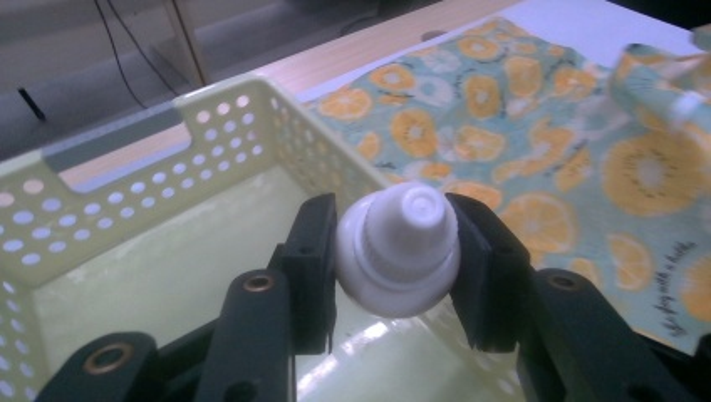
Q1. The point located at (399, 252) is how far from the camera, in inches? Reply in plain English.
A1. Relative to the camera, the point located at (399, 252) sits at a depth of 3.1 inches.

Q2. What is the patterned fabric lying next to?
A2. The patterned fabric is lying next to the plastic basket.

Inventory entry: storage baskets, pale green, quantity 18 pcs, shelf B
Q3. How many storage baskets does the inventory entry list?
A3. 18 pcs

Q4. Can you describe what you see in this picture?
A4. Two dark gripper fingers hold a white, bottle-like object with a rounded top over a pale green basket, beside a cloth with an orange-slice print on a table.

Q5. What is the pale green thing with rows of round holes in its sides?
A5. A plastic basket

Q6. What's the 3D distance the spot at (584, 89) to the point located at (399, 252), in inches? Reply in plain English.
A6. A string stretched from the spot at (584, 89) to the point located at (399, 252) would measure 15.8 inches.

